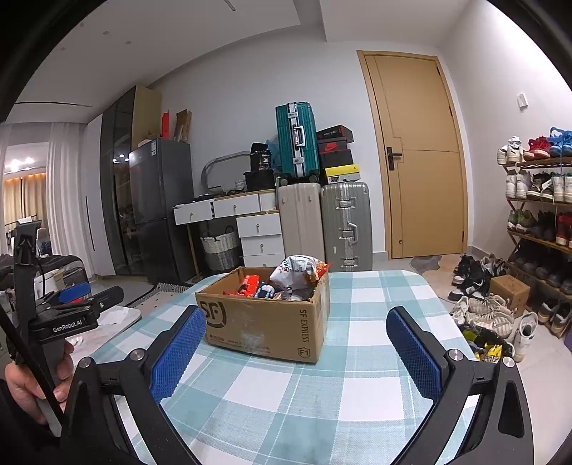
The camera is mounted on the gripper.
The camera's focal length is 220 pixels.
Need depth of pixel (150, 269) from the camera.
I'd estimate 7.1 feet.
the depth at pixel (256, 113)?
It's roughly 6.9 feet from the lens.
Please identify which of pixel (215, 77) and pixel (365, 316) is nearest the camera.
Pixel (365, 316) is in front.
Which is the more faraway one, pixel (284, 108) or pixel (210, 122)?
That's pixel (210, 122).
